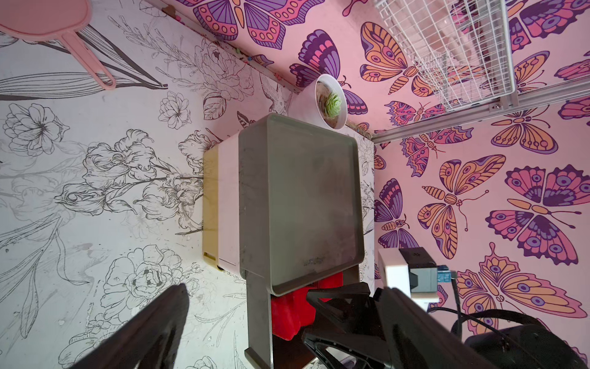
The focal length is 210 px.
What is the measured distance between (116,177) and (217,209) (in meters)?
0.155

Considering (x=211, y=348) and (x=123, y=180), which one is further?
(x=211, y=348)

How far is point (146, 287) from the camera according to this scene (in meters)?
0.327

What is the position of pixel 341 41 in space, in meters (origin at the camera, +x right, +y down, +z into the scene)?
(0.126, -0.294, 0.468)

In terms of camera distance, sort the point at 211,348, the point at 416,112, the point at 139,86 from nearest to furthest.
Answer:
the point at 139,86, the point at 211,348, the point at 416,112

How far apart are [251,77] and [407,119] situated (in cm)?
59.2

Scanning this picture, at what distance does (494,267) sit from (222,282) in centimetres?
72.7

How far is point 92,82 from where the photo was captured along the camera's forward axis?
12.11 inches

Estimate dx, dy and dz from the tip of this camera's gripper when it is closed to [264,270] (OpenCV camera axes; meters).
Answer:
(-0.024, 0.043, 0.137)

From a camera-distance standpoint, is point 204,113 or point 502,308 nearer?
point 204,113

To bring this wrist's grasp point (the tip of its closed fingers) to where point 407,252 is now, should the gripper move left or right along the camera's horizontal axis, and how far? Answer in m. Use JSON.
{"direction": "right", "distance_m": 0.123}

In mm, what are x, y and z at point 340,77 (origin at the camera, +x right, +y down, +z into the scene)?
(153, -268, 571)

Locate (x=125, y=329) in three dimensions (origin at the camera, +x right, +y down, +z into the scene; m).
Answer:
(-0.049, 0.042, 0.063)

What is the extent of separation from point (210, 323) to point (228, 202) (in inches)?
9.28

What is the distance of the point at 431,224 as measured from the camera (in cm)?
70.6

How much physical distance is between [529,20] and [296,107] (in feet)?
1.523

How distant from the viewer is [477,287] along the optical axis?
0.594 meters

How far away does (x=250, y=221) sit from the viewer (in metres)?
0.258

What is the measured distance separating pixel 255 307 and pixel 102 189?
27.2 centimetres

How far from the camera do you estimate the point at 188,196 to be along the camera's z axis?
37.9cm

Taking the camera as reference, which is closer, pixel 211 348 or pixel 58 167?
pixel 58 167

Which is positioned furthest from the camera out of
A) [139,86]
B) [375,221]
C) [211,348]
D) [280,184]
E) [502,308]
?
[375,221]

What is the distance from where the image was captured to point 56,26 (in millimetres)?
285

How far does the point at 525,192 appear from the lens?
555 mm

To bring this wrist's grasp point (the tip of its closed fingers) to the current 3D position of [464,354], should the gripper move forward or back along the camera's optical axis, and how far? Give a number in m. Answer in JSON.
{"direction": "back", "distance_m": 0.033}

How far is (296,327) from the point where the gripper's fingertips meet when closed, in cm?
23.2

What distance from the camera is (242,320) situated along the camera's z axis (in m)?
0.424
